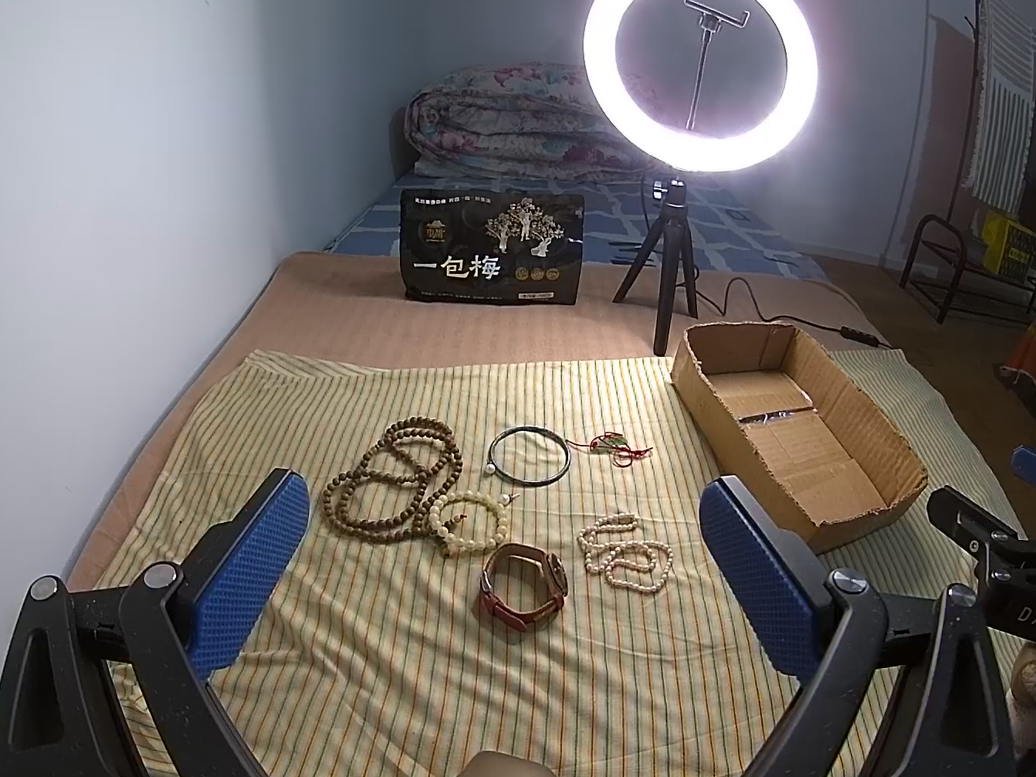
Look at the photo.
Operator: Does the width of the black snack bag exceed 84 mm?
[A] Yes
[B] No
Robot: A
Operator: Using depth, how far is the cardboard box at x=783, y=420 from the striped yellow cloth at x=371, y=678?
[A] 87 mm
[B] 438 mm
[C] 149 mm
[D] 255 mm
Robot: B
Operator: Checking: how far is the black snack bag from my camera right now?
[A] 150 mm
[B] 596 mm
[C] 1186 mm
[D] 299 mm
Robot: B
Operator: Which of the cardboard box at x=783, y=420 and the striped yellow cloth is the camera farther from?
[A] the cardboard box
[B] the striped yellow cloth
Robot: A
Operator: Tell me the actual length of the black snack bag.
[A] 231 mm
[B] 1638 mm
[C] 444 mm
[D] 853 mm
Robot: A
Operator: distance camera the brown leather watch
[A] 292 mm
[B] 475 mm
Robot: A
